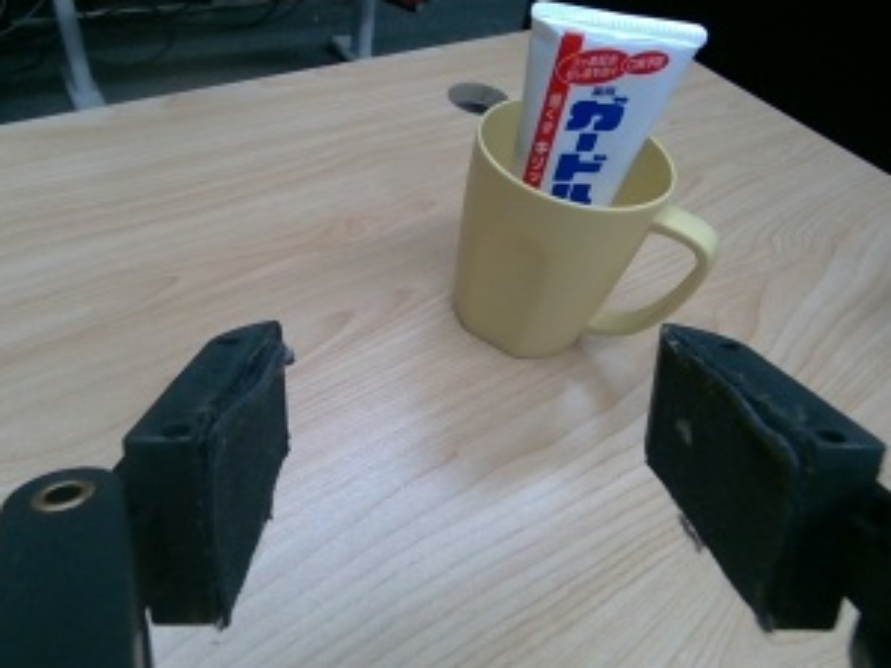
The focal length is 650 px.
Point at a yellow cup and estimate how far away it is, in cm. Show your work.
Position in the image: (547, 250)
Endpoints: (463, 215), (705, 276)
Size in the image = √((705 − 463)² + (276 − 215)²) = 250 px
Physical size ≈ 10.7 cm
Distance from the camera = focal length × physical size / size in the image = 650 × 10.7 / 250 = 27.8 cm
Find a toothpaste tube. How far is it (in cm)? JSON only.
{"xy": [610, 57], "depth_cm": 22.9}
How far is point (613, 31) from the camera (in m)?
0.22
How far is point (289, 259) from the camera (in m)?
0.35
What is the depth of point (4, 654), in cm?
4.8
